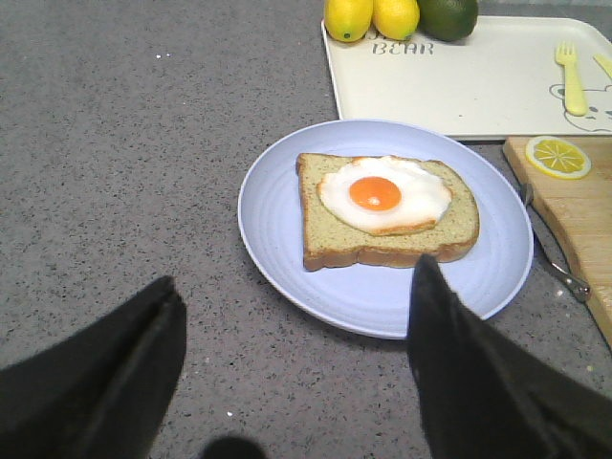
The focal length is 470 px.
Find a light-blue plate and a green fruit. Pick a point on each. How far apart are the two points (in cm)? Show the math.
Light-blue plate: pixel (360, 298), depth ≈ 33.7 cm
Green fruit: pixel (447, 19), depth ≈ 58.0 cm
Gap across the image ≈ 32.6 cm
Depth gap = 58.0 - 33.7 = 24.3 cm
Straight-line distance = sqrt(gap across the image^2 + depth gap^2) = sqrt(32.6^2 + 24.3^2) = 40.7 cm
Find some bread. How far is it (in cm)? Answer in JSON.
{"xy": [335, 244], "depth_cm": 34.4}
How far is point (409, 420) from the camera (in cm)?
28.4
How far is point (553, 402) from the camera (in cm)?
6.8
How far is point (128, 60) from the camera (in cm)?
54.8
